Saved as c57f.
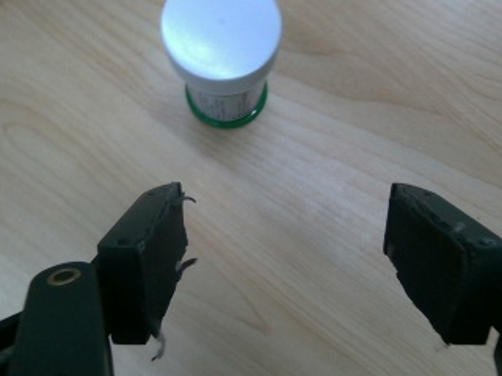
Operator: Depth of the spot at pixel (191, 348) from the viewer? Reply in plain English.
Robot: About 148 millimetres.
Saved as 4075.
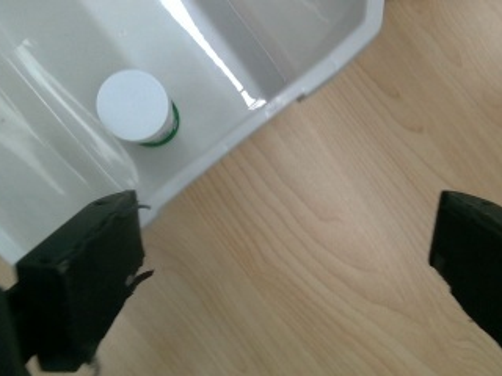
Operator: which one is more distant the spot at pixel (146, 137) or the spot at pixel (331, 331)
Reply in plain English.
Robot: The spot at pixel (331, 331), I'd say.
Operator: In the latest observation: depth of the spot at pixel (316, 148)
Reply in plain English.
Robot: 258 millimetres, roughly.
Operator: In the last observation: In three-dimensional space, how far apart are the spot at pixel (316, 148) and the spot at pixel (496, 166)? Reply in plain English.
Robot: It's about 150 millimetres.
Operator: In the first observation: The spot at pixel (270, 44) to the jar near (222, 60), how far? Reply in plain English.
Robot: 17 millimetres
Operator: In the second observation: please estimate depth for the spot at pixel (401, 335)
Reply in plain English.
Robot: The spot at pixel (401, 335) sits about 271 millimetres away.
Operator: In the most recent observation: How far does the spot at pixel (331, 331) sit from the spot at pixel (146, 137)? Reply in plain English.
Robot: They're about 202 millimetres apart.
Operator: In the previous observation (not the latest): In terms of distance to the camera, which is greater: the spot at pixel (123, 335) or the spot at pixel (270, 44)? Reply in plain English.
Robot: Farther: the spot at pixel (270, 44)
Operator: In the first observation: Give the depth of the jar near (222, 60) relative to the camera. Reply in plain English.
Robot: Looks like 111 millimetres.
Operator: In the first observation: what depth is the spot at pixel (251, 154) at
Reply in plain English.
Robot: Looks like 161 millimetres.
